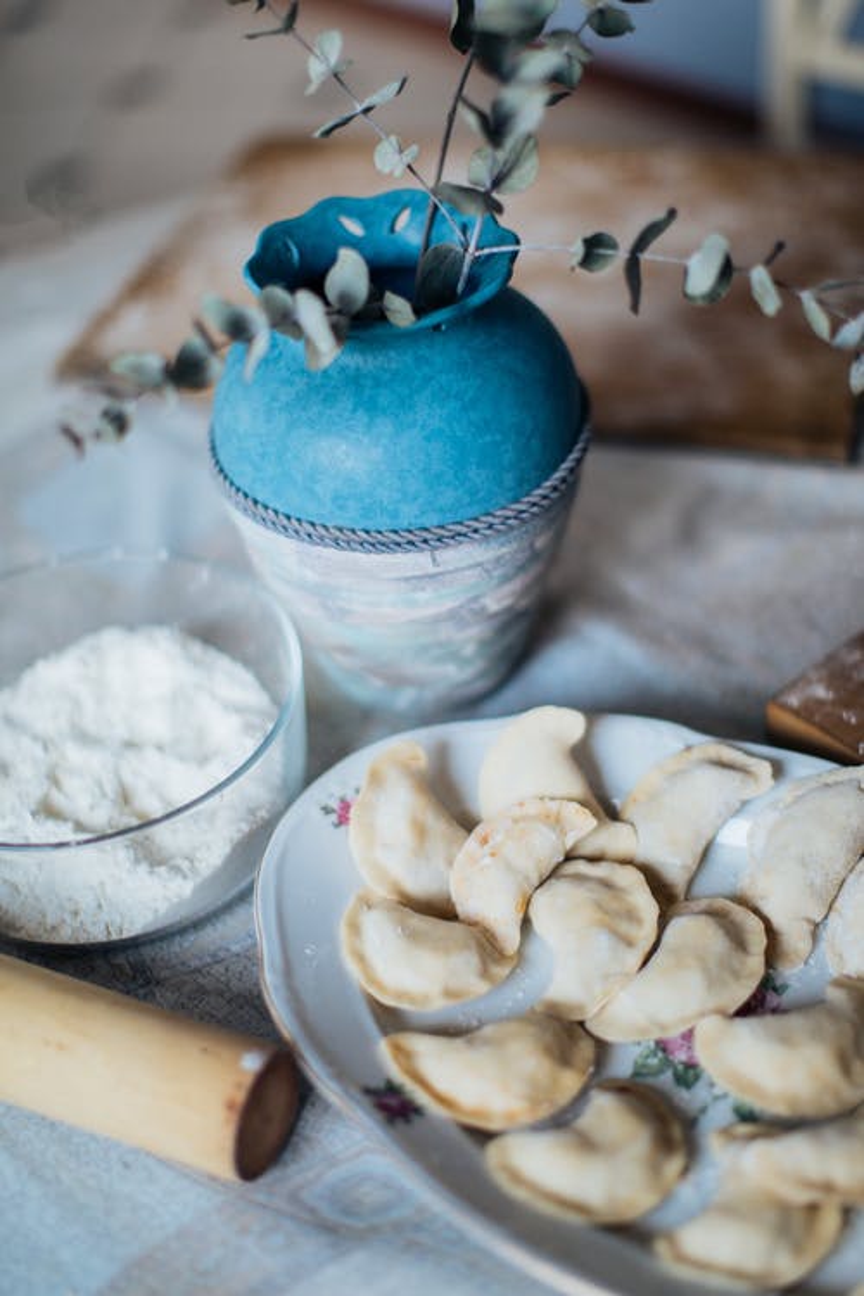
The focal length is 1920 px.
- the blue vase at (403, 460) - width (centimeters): 16
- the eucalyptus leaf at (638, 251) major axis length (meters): 0.04
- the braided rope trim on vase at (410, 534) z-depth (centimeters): 82
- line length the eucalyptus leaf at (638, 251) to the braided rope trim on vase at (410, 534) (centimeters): 16
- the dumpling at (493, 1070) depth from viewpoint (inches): 28
